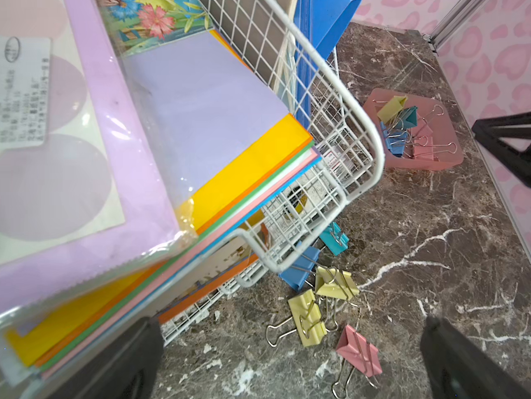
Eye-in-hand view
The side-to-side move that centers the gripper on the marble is 9.2 inches right.
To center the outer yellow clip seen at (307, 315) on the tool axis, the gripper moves 0.7 inches right and 7.0 inches down.
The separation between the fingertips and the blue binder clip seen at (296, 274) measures 9.7 inches.
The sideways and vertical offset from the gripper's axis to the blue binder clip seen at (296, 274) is 0.2 inches right and 6.4 inches down.
